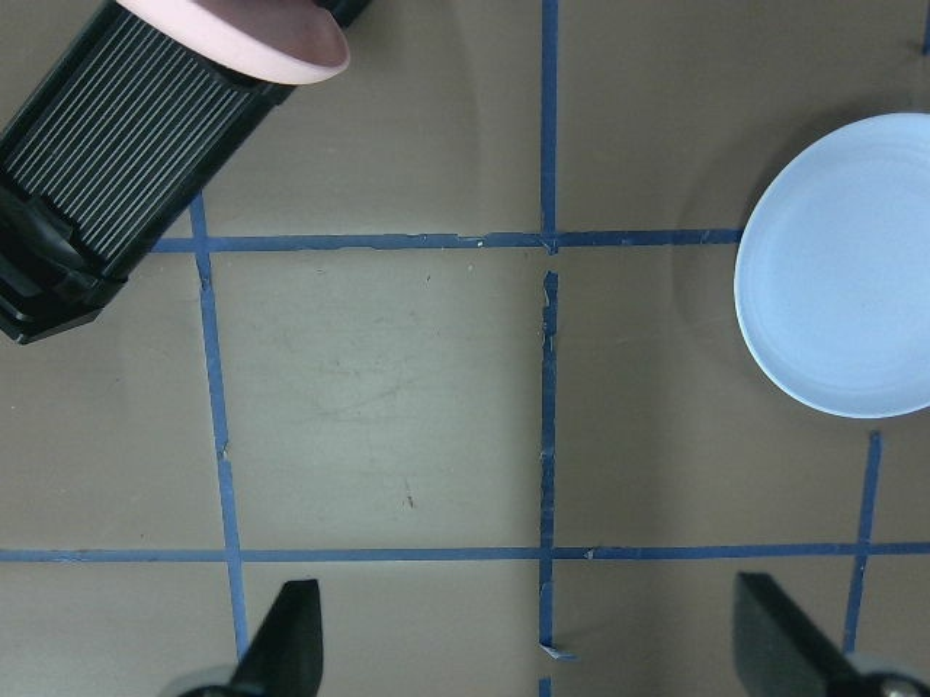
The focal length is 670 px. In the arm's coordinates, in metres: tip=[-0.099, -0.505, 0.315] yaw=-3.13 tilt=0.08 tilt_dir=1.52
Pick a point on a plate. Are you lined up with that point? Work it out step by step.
Plate: pixel (850, 269)
Spot straight below the gripper: (491, 344)
Offset right in the image ≈ 0.247 m
Offset up in the image ≈ 0.050 m
Image right, in the arm's axes = (cos(yaw), sin(yaw)) = (cos(-3.13), sin(-3.13)) = (-1.000, -0.012)
Image up, in the arm's axes = (-sin(yaw), cos(yaw)) = (0.012, -1.000)
Move = offset right · image right + offset up · image up = 0.247 · (-1.000, -0.012) + 0.050 · (0.012, -1.000) = (-0.246, -0.053) m
Target = tip + move = (-0.099, -0.505) + (-0.246, -0.053) = (-0.345, -0.558) m
Length of the move = √((-0.246)² + (-0.053)²) = 0.252 m
Lined up (within 0.02 m)? 0.252 ≥ 0.02, so no
